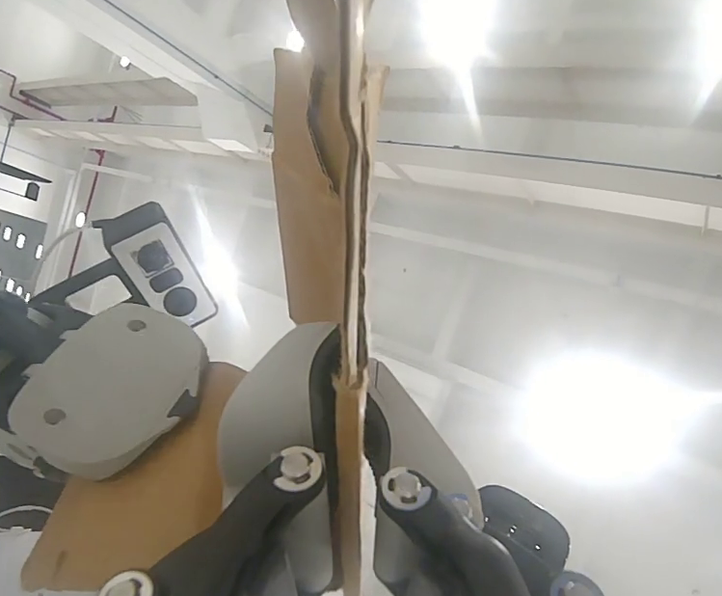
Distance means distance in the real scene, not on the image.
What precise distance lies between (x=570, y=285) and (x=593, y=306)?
0.29m

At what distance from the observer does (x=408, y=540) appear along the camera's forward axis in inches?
2.99

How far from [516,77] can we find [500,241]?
4.971ft

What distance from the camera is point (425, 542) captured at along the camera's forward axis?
2.90 inches

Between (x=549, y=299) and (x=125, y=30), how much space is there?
5166 millimetres

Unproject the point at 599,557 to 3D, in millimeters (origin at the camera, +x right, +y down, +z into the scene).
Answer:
(2131, 2288, 3767)

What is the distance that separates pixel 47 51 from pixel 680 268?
305.09 inches

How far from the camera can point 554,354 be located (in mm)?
4490

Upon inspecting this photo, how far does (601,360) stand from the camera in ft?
14.01

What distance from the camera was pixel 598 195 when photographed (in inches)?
168.45

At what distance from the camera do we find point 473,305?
198.94 inches

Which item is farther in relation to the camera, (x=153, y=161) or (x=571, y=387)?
(x=153, y=161)

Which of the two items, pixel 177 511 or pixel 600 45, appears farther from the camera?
pixel 600 45

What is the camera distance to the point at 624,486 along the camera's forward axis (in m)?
3.82

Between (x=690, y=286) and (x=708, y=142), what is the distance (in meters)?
1.18

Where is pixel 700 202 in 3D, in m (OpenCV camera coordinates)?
(2.739, -0.779, 3.792)

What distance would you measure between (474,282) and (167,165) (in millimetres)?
4929

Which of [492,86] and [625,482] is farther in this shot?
[492,86]

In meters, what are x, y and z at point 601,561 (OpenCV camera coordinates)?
(2.145, 2.318, 3.753)

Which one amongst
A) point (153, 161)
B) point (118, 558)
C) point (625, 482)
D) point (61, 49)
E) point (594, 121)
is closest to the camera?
point (118, 558)

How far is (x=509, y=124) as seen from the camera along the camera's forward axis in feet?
15.67

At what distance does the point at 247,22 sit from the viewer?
18.691 feet

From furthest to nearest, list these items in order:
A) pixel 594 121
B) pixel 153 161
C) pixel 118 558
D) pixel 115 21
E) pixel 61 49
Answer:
pixel 153 161
pixel 61 49
pixel 115 21
pixel 594 121
pixel 118 558
